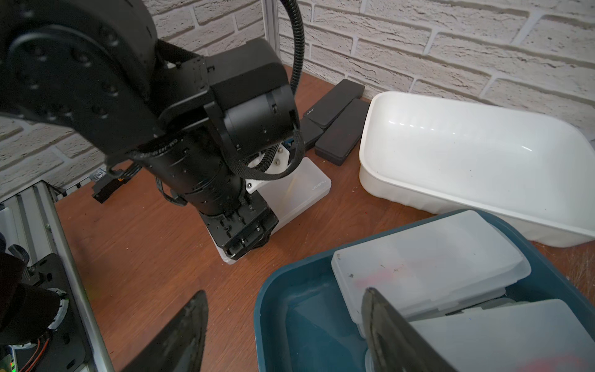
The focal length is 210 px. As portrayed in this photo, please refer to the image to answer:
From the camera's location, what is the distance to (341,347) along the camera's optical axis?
266 millimetres

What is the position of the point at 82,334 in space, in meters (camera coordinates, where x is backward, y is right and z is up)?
(-0.293, -0.288, -0.199)

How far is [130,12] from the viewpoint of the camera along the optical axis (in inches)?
4.04

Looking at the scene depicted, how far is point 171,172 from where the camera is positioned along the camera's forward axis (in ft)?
0.493

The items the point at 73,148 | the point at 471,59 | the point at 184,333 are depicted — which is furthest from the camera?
the point at 73,148

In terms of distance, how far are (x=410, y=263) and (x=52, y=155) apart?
2.339ft

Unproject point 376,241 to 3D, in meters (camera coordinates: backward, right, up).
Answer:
(-0.249, 0.107, -0.065)

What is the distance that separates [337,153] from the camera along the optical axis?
1.419ft

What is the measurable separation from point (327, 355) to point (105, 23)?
0.342m

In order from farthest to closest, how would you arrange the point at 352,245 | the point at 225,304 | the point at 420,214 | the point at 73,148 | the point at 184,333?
the point at 73,148 → the point at 420,214 → the point at 225,304 → the point at 352,245 → the point at 184,333

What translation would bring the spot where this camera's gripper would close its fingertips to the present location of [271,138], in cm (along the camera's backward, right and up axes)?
(-5.3, -1.2, 8.0)

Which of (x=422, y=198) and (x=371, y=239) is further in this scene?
(x=422, y=198)

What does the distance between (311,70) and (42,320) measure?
0.774 m

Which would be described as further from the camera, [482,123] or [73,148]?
[73,148]

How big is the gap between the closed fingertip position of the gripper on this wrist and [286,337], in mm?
228

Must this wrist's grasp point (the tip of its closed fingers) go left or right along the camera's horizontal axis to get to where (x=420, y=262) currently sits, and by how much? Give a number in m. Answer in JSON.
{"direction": "right", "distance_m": 0.151}

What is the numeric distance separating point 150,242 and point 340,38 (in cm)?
63.1

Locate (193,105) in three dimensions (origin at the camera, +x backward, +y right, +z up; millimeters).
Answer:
(-122, -55, 42)

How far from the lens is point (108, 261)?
35.9 centimetres

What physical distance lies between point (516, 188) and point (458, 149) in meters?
0.110

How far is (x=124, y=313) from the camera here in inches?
12.24

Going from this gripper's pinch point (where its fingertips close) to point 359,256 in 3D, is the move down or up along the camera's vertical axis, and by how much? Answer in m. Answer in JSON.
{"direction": "down", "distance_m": 0.028}

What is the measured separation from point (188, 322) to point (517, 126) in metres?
0.597

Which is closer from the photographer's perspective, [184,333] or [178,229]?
[184,333]

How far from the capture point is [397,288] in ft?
0.736

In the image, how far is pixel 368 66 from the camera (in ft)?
1.800

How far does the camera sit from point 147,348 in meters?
0.063
